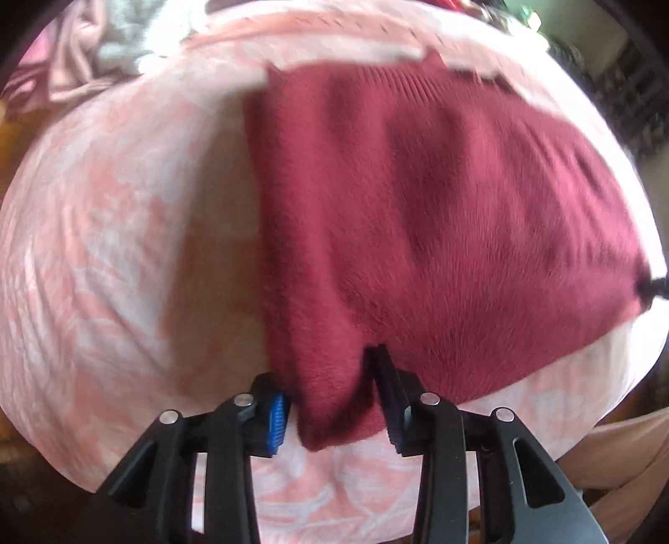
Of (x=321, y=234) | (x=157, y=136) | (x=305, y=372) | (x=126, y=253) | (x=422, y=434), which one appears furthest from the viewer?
(x=157, y=136)

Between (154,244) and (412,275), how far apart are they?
163 mm

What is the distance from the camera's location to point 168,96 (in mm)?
175

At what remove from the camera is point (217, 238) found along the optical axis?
14.4 centimetres

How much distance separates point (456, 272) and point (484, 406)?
92 millimetres

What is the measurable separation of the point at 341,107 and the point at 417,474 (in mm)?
231

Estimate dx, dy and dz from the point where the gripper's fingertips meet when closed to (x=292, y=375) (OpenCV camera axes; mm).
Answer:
(-16, 1, -36)

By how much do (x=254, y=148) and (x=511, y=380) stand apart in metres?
0.232

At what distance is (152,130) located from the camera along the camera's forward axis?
0.533 ft

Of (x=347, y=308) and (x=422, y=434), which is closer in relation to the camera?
(x=422, y=434)

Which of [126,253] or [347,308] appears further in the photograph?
[126,253]

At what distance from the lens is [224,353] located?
131 millimetres

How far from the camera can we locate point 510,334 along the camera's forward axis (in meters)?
0.123

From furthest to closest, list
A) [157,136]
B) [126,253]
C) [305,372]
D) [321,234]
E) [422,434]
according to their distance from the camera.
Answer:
1. [157,136]
2. [126,253]
3. [321,234]
4. [305,372]
5. [422,434]

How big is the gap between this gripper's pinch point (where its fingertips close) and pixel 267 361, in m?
0.036

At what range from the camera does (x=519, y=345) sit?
0.401 feet

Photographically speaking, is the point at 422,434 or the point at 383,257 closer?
the point at 422,434

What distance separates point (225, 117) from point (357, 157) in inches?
5.05

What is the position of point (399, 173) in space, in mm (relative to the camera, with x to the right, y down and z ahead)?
(37, -63, 133)

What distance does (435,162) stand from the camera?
13.2 centimetres

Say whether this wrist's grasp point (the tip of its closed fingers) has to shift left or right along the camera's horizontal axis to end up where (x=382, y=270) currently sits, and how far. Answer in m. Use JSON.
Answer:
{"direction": "right", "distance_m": 0.024}

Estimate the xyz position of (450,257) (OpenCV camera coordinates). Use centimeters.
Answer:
(6.2, -1.4, 12.5)

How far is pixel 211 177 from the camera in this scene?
0.153 meters

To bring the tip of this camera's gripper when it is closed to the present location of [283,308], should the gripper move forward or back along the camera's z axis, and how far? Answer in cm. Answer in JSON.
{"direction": "back", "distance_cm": 2.9}

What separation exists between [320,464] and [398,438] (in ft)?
0.262

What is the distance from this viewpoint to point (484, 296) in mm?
126

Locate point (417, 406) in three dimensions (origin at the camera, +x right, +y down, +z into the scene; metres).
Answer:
(0.026, 0.038, 0.071)
